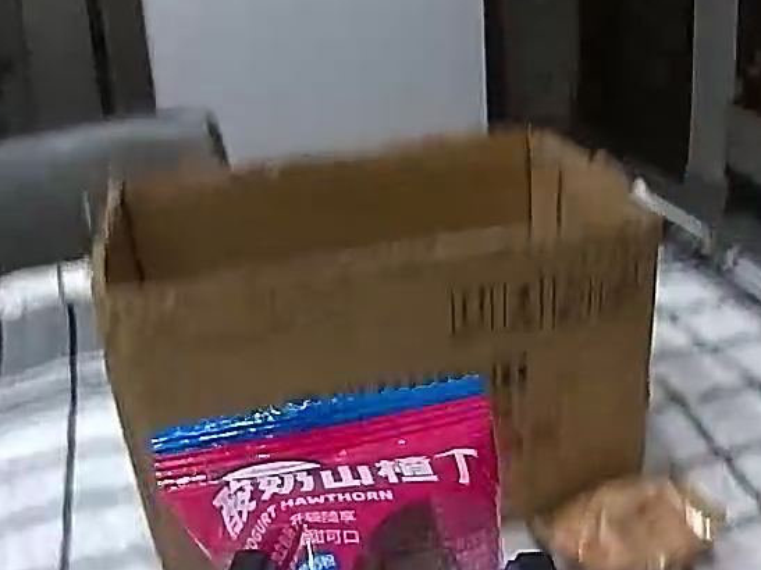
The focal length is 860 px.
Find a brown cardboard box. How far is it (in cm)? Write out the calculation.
Position in the image: (505, 259)
Edges: (111, 385), (653, 292)
Apparent size = sqrt((653 - 111)^2 + (385 - 292)^2) = 550 px
Actual size: about 22.6 cm
Distance from the camera = focal length * actual size / apparent size = 860 * 22.6 / 550 = 35.3 cm
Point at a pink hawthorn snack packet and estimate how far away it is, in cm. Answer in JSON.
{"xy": [373, 497], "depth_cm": 13.0}
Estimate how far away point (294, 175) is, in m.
0.444
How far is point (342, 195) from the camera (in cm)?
45.4
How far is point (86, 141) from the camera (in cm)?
76.1
